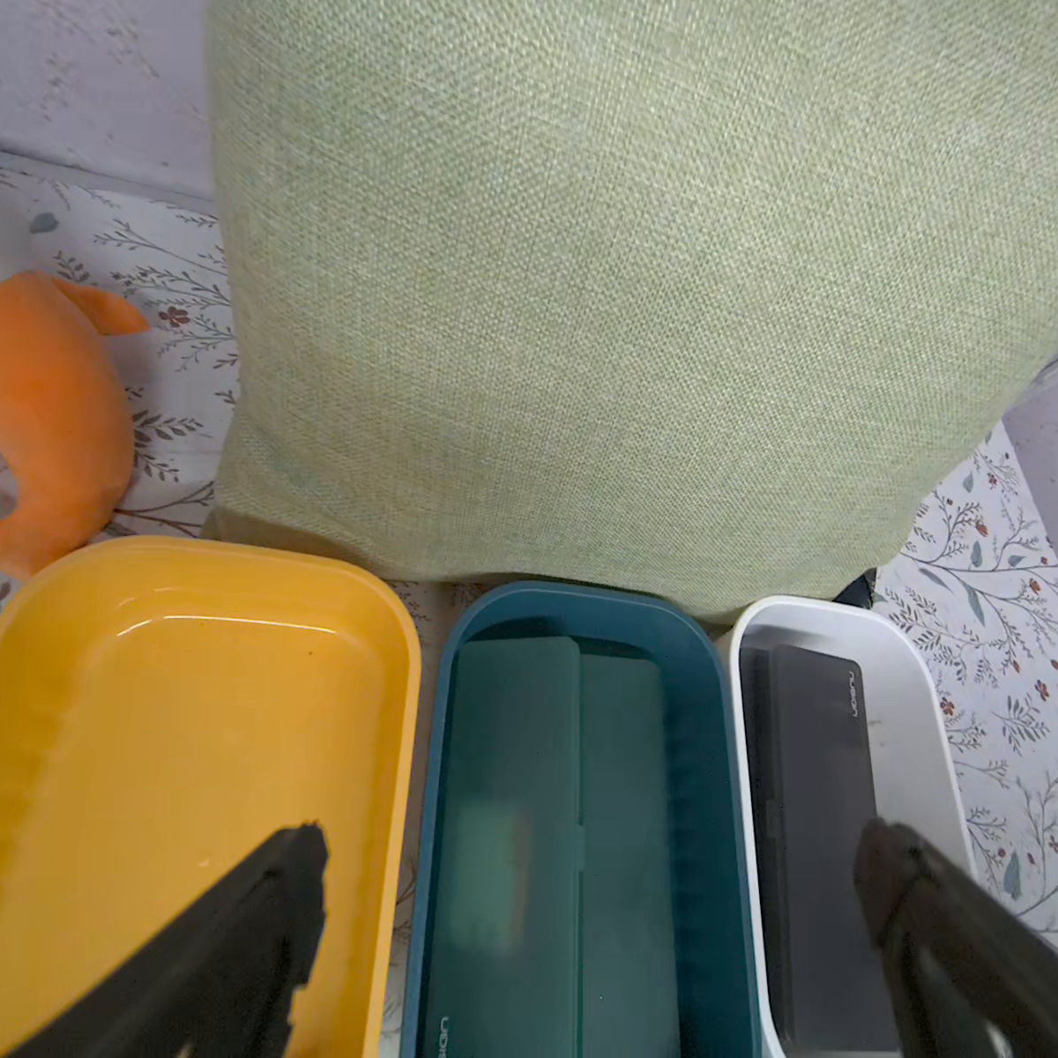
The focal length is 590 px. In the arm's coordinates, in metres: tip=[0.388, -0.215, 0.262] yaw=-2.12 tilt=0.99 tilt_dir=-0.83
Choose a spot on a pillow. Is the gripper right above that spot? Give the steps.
Pillow: pixel (628, 275)
Going straight down, the gripper lands at: (435, 848)
Gap right in the image ~ 0.021 m
Gap up in the image ~ 0.162 m
Image right, in the arm's axes = (cos(yaw), sin(yaw)) = (cos(-2.12), sin(-2.12)) = (-0.522, -0.853)
Image up, in the arm's axes = (-sin(yaw), cos(yaw)) = (0.853, -0.522)
Move = gap right * image right + gap up * image up = 0.021 * (-0.522, -0.853) + 0.162 * (0.853, -0.522) = (0.127, -0.102) m
Target = tip + move = (0.388, -0.215) + (0.127, -0.102) = (0.515, -0.317) m
Length of the move = sqrt(0.127**2 + (-0.102)**2) = 0.163 m
Lined up (within 0.02 m)? 0.163 >= 0.02, so no
